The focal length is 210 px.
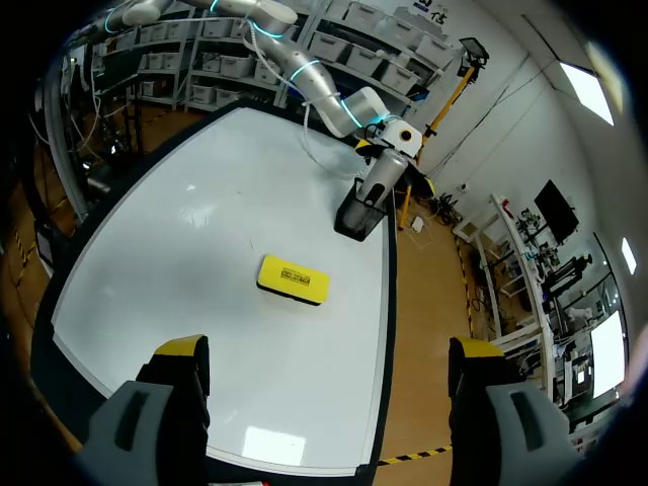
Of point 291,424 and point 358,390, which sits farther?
point 358,390

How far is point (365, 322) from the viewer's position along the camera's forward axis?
13.87 inches

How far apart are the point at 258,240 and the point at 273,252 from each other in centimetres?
3.5

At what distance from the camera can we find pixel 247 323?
10.92 inches

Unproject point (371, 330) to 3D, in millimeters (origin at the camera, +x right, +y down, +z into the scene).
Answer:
(73, 144, 347)

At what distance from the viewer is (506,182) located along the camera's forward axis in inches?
83.97

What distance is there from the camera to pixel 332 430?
0.226 m

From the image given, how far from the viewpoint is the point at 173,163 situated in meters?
0.372

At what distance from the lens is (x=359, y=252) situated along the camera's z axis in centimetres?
43.8

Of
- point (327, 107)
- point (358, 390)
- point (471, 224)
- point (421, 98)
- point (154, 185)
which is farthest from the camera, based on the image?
point (471, 224)

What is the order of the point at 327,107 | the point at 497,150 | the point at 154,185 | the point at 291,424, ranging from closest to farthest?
1. the point at 291,424
2. the point at 154,185
3. the point at 327,107
4. the point at 497,150

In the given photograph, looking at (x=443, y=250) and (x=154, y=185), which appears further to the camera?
(x=443, y=250)

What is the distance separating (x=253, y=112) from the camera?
2.027ft

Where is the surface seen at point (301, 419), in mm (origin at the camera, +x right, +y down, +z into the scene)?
(-39, 238, 224)

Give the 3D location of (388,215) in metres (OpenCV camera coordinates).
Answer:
(0.160, -0.088, 0.557)

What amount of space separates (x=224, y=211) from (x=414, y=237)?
1862 millimetres

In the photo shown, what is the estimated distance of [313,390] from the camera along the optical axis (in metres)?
0.257

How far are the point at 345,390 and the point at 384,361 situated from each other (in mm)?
88

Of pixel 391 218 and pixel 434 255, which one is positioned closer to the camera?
pixel 391 218

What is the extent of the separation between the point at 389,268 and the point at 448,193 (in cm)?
270.3

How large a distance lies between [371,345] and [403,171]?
1.017 ft

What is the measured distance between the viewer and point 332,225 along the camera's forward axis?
0.450 metres

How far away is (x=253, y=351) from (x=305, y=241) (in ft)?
0.719
